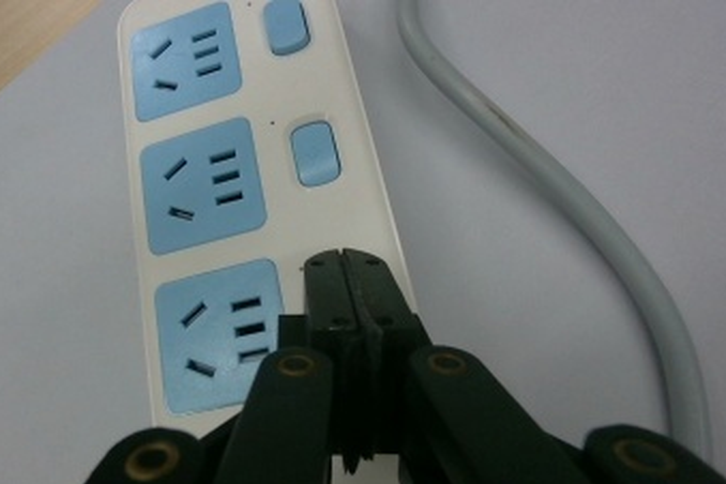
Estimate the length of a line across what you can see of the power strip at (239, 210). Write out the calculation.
Real size ≈ 7.0 cm
Edge pixels: (135, 220), (386, 196)
Apparent size = sqrt((386 - 135)^2 + (220 - 196)^2) = 252 px
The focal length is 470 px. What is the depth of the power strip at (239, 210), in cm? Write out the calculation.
Distance = focal length * real size / apparent size = 470 * 7.0 / 252 = 13.1 cm
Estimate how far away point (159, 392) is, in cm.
11.7
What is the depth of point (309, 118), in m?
0.127
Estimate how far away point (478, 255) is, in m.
0.136
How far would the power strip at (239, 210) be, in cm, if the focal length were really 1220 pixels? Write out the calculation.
Distance = focal length * real size / apparent size = 1220 * 7.0 / 252 = 33.9 cm
